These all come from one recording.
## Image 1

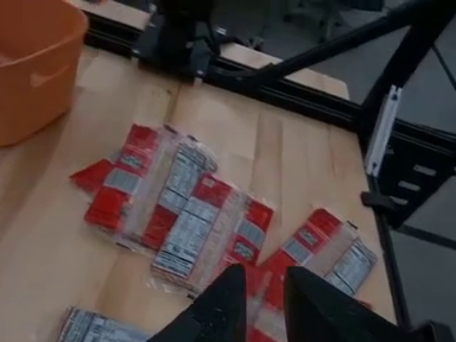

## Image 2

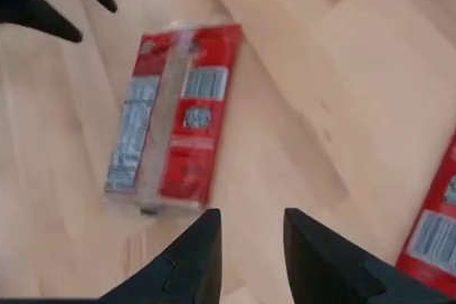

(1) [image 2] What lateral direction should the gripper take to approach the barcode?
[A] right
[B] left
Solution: [A] right
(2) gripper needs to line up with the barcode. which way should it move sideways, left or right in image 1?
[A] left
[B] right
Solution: [A] left
